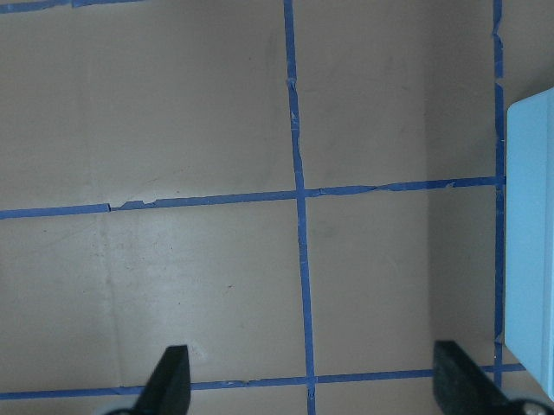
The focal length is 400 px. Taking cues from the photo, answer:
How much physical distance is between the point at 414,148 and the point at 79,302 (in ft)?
1.49

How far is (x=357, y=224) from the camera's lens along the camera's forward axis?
0.49 meters

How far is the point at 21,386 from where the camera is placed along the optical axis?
1.719ft

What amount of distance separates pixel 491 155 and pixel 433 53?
0.451 feet

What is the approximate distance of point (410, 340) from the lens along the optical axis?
508 millimetres

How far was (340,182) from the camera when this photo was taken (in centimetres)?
48.2

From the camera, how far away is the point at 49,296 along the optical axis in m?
0.51

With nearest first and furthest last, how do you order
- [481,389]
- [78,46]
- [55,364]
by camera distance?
[481,389], [78,46], [55,364]

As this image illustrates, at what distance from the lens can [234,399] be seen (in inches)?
20.58

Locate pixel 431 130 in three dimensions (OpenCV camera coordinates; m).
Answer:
(0.179, -0.091, 0.472)

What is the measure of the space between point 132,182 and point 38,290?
0.611 ft

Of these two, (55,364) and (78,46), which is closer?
(78,46)

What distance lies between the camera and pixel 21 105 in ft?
1.55

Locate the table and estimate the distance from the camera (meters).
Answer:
[314,385], 0.519 meters

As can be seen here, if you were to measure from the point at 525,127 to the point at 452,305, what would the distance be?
225 mm

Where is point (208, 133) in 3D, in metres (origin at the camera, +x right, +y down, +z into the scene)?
(-0.083, -0.088, 0.476)

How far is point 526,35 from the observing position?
45.6 centimetres

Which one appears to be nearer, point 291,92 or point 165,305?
point 291,92
